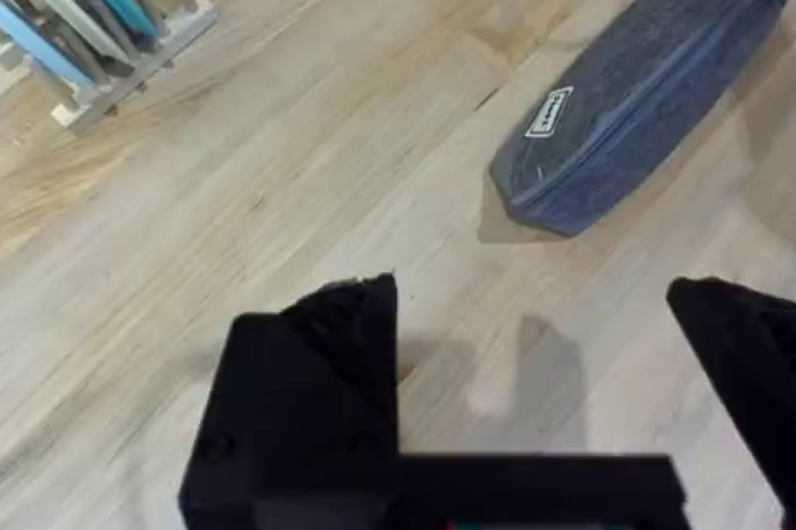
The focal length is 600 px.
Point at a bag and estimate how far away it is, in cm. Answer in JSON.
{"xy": [642, 92], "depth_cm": 33.0}
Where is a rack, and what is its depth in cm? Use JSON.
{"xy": [158, 61], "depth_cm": 40.0}
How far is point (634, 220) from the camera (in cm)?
41.2
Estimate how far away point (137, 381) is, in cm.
35.4
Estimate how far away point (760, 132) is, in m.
0.441
